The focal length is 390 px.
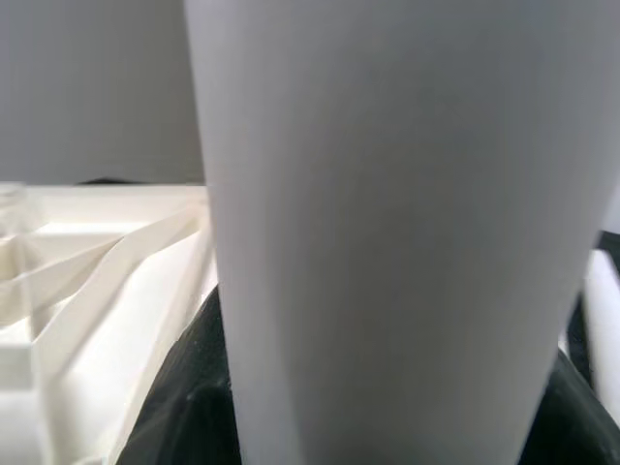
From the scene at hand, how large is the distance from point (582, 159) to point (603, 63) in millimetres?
10

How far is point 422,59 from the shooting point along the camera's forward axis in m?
0.039

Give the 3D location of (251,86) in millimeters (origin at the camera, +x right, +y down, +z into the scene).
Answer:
(-7, -16, 44)

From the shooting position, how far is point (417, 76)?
0.131 ft

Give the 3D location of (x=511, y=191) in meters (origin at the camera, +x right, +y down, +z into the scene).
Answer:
(0.023, -0.004, 0.045)

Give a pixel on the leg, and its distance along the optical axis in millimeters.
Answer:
[397,232], 46 millimeters

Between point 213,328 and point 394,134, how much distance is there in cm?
4.4

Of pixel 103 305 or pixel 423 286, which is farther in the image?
pixel 103 305

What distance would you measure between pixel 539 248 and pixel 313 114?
3.3 cm

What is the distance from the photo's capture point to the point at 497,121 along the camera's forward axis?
4.2 centimetres

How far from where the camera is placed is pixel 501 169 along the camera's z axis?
44mm

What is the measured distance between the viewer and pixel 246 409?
2.37 inches

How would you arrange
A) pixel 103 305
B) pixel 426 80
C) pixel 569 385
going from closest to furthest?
1. pixel 426 80
2. pixel 569 385
3. pixel 103 305

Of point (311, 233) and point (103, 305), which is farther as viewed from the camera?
point (103, 305)

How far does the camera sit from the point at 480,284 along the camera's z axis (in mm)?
49

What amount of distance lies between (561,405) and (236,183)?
0.196 feet

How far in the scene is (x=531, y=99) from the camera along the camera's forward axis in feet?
0.137

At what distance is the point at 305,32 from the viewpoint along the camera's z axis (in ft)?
0.130
